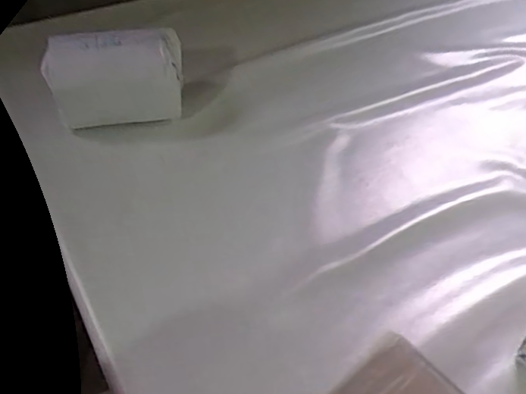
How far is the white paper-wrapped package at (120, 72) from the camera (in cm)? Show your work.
Opposite edges: (42, 76), (183, 76)
Physical size ≈ 20.4 cm
Size in the image = 183 − 42 = 141 px
Focal length ≈ 510 px
Distance = focal length × physical size ÷ size in the image = 510 × 20.4 ÷ 141 = 73.8 cm
